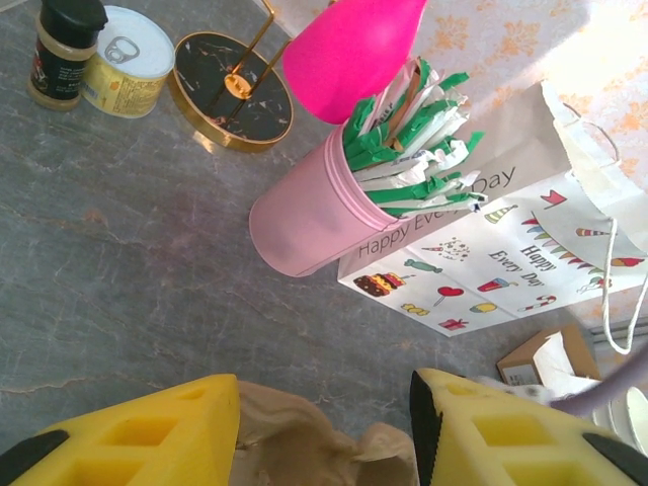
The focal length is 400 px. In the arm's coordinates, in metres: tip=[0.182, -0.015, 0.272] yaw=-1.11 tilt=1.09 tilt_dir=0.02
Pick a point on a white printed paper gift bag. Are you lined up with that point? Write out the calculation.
White printed paper gift bag: at (506, 253)
Going straight down, the gripper lands at: (92, 429)
Gap right in the image ≈ 0.294 m
Gap up in the image ≈ 0.159 m
Image right, in the arm's axes = (cos(yaw), sin(yaw)) = (cos(-1.11), sin(-1.11)) = (0.445, -0.896)
Image up, in the arm's axes = (-sin(yaw), cos(yaw)) = (0.896, 0.445)
Move = gap right * image right + gap up * image up = 0.294 * (0.445, -0.896) + 0.159 * (0.896, 0.445) = (0.273, -0.193) m
New position = tip + move = (0.182, -0.015) + (0.273, -0.193) = (0.455, -0.208) m
Distance to move = sqrt(0.273^2 + (-0.193)^2) = 0.334 m
Lined up (within 0.02 m)? 0.334 >= 0.02, so no
